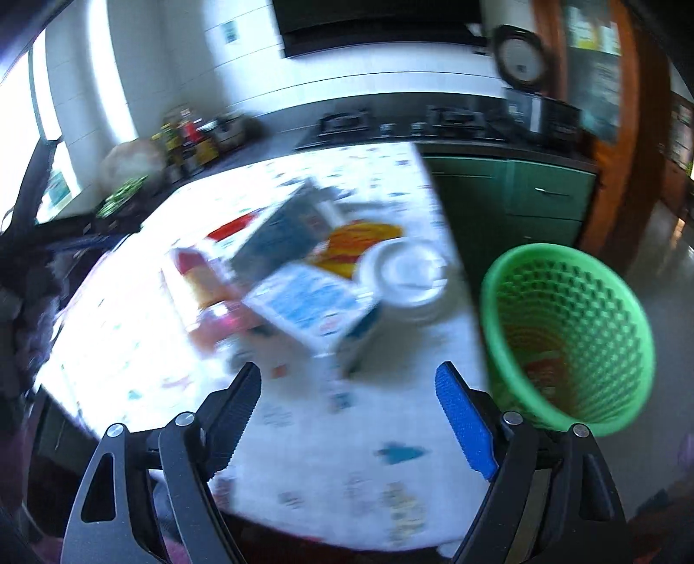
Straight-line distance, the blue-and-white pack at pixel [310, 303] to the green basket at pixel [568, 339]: 44cm.
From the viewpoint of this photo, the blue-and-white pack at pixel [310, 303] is 22cm away.
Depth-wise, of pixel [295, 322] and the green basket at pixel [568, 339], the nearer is pixel [295, 322].
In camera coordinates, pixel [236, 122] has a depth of 96cm.
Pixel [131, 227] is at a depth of 18cm.
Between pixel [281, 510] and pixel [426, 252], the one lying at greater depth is pixel [426, 252].
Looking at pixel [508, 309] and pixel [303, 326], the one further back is pixel [508, 309].
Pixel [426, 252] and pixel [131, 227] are 28cm apart.
